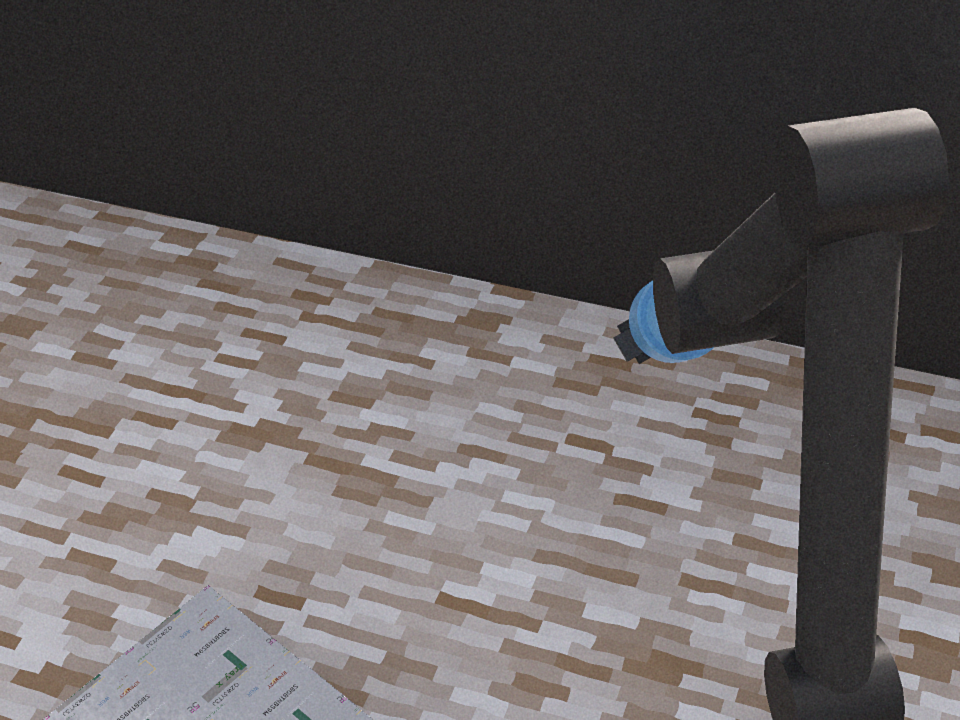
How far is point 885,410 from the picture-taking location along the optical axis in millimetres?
692

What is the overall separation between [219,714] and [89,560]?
227 mm

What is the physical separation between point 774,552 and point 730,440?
118 mm

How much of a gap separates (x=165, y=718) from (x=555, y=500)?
0.35 meters

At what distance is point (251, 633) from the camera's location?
0.96 m

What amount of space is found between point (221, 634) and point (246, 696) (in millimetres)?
55

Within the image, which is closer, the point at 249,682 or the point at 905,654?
the point at 249,682

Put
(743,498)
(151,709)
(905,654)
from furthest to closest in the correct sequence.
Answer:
(743,498) → (905,654) → (151,709)

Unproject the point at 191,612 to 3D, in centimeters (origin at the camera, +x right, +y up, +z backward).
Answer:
(-20.4, -17.8, -97.8)

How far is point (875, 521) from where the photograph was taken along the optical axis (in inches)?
28.46

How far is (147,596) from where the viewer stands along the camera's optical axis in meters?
1.06

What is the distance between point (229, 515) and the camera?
1.11m

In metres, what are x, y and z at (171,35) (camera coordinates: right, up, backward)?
(-0.273, 0.288, -1.228)

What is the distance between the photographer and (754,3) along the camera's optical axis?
40.05 inches

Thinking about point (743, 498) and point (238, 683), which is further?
point (743, 498)

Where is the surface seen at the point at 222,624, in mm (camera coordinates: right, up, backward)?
(-180, -185, -970)

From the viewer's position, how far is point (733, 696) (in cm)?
98.0

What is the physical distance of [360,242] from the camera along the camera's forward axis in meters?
1.32

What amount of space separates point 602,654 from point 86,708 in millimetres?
362

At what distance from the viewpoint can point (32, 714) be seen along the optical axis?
38.91 inches

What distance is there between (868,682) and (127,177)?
2.950ft

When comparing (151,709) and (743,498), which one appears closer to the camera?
(151,709)

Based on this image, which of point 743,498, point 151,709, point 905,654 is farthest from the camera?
point 743,498
